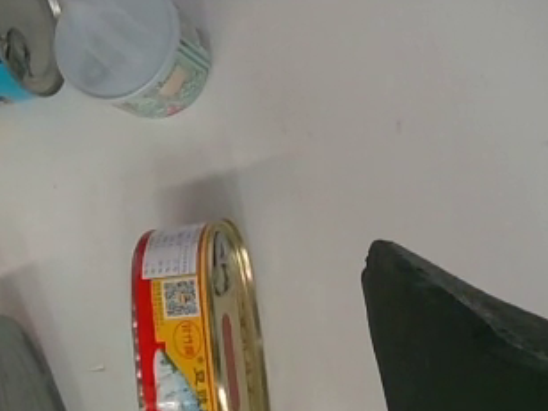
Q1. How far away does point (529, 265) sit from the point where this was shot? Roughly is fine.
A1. approximately 36 centimeters

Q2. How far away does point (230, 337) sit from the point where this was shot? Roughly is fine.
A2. approximately 34 centimeters

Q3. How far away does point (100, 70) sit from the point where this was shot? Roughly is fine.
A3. approximately 35 centimeters

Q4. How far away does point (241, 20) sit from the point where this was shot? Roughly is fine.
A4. approximately 40 centimeters

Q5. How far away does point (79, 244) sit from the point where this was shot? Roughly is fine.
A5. approximately 42 centimeters

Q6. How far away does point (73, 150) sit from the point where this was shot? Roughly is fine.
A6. approximately 42 centimeters

